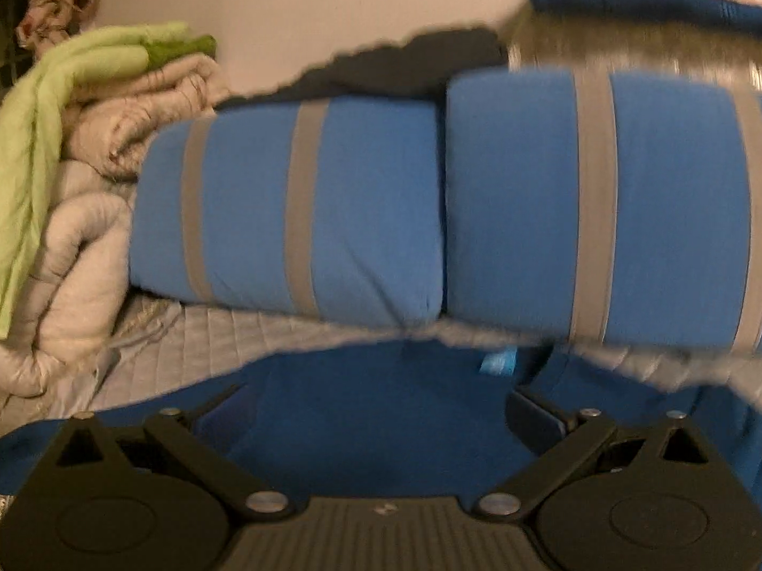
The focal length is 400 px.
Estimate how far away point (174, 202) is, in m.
0.574
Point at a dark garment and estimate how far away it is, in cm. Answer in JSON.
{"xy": [418, 68], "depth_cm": 47.1}
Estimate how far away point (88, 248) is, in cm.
55.7
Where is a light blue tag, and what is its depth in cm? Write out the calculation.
Pixel: (501, 361)
Edge pixels: (483, 360), (516, 361)
Apparent size = sqrt((516 - 483)^2 + (361 - 360)^2) = 33 px
Real size ≈ 3.5 cm
Depth = focal length * real size / apparent size = 400 * 3.5 / 33 = 42.4 cm
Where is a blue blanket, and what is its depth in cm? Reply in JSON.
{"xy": [389, 419], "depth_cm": 36.6}
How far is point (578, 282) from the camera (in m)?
0.401
